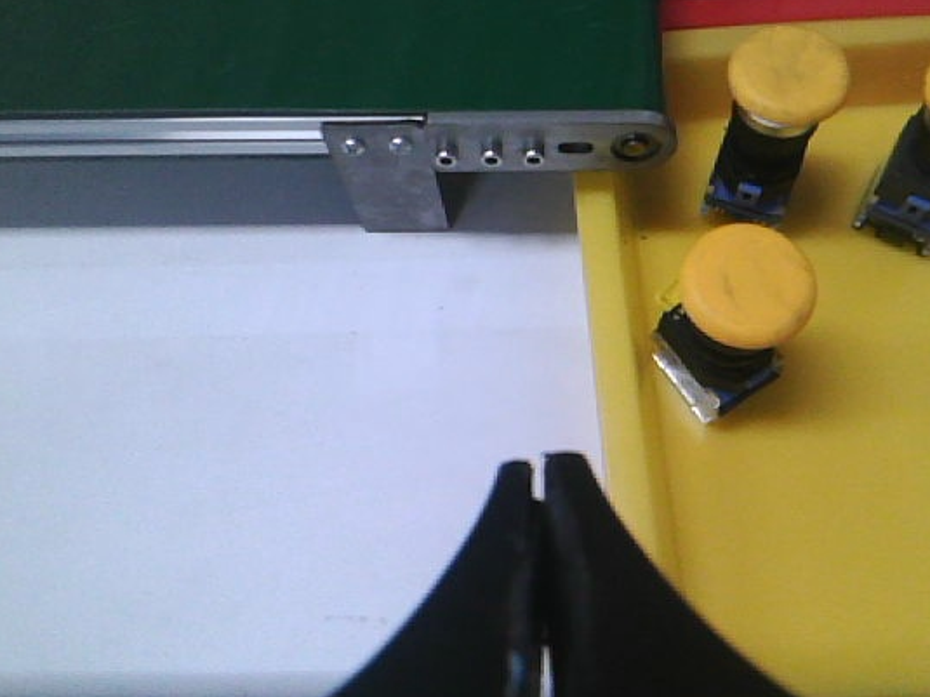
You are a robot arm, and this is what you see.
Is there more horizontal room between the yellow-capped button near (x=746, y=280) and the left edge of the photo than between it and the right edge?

yes

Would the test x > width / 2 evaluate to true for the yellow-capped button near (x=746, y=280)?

yes

